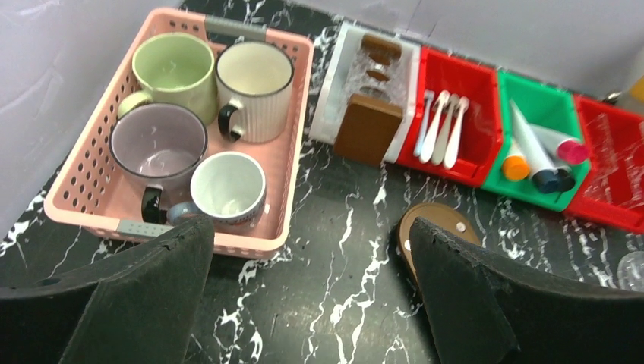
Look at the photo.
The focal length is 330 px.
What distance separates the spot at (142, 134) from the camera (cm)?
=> Estimated at 34.5 centimetres.
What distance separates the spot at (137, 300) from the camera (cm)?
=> Estimated at 8.6 centimetres.
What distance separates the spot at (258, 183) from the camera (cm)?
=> Estimated at 32.3 centimetres.
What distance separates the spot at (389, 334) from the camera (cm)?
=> Estimated at 35.2 centimetres.
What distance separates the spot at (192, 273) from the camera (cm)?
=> Estimated at 12.4 centimetres.
